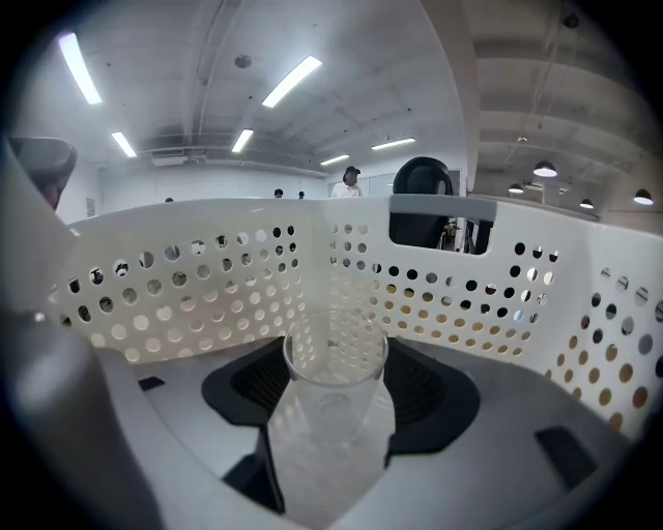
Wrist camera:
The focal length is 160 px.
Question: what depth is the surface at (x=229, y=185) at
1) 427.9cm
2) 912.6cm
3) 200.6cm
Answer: 1)

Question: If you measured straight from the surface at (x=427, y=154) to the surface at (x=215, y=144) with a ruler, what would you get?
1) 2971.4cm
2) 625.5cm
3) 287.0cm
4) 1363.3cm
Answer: 2)

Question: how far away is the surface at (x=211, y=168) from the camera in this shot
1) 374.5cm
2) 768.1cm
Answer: 1)

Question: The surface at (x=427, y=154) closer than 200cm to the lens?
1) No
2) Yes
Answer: 1)

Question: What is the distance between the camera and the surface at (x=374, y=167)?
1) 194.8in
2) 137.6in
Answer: 1)

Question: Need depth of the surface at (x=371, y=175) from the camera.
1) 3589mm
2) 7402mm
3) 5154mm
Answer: 3)

